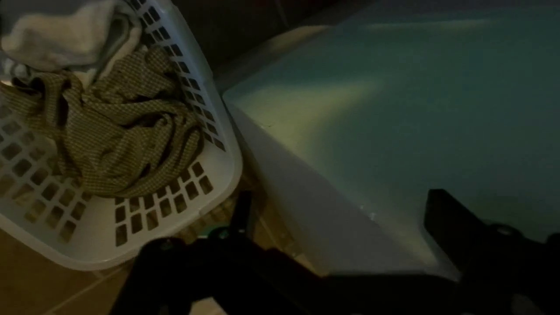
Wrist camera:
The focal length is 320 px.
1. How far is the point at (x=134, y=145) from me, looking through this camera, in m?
0.756
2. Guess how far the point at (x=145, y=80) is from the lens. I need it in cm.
70.9
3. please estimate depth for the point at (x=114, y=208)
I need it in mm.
791
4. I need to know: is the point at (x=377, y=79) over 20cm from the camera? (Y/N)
Y
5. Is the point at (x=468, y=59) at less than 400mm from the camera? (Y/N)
Y
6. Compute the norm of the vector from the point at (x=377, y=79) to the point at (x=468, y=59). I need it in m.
0.084
